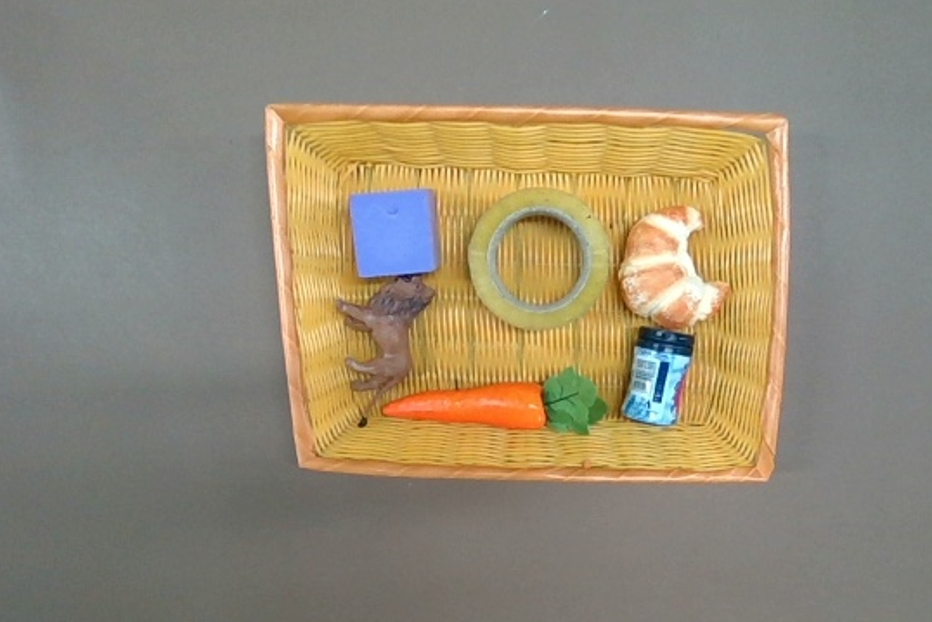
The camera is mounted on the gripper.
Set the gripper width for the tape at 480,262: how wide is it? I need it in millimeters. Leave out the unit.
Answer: 116
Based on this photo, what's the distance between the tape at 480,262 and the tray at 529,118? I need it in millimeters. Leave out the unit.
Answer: 118
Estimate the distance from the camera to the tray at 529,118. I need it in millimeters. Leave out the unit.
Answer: 491
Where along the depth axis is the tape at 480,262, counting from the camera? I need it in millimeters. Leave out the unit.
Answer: 551
